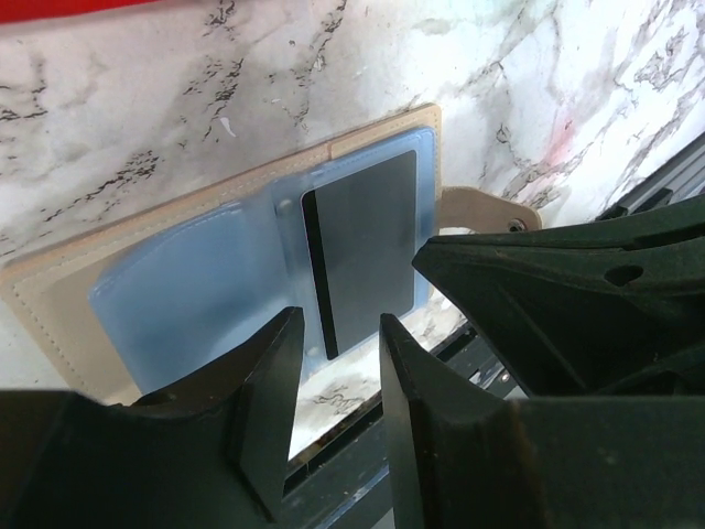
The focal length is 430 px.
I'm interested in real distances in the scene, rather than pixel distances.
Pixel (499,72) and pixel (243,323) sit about 16 cm from each other.
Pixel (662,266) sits 11 cm from the camera.
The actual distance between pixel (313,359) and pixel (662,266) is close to 13 cm.
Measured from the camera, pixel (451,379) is 9 cm away.
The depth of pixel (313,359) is 19 cm.
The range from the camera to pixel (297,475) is 25 cm.
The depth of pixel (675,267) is 11 cm.
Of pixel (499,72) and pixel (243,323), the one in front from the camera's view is pixel (243,323).
